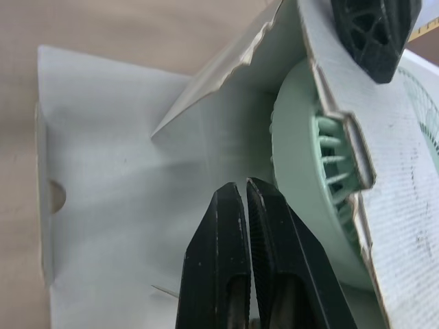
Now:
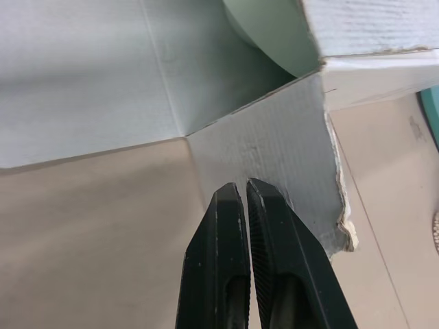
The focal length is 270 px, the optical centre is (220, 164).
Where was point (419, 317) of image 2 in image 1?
out of view
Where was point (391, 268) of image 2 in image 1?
out of view
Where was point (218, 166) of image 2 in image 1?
out of view
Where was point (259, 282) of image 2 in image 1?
on the gripper
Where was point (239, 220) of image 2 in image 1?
on the gripper
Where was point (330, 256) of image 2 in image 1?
on the gripper
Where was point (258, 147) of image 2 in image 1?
out of view
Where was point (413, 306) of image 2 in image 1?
out of view
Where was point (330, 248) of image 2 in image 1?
on the gripper
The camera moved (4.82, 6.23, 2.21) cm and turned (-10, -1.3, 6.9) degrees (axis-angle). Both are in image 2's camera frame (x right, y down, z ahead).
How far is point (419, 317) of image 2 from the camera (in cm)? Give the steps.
Same point in image 1: out of view, so can't triangulate
Depth by eye ≈ 23.3 cm
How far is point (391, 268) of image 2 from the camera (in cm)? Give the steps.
Same point in image 1: out of view, so can't triangulate
Depth by eye ≈ 22.2 cm
